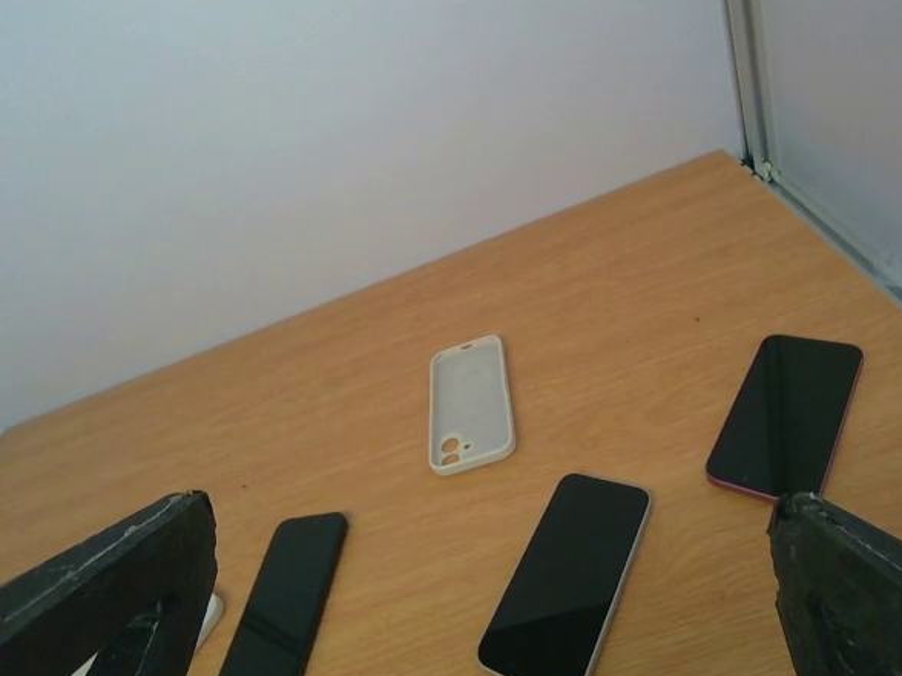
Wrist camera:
Advance the TCP 20 cm along its approach direction: would it remain short of the pale phone case @ [471, 426]?
A) No B) Yes
=> B)
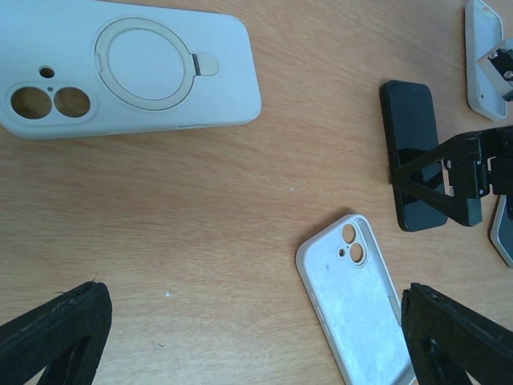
Advance the TCP 23 cm along its approach direction: would it remain short of the pale phone case @ [353, 296]?
A) No B) Yes
=> A)
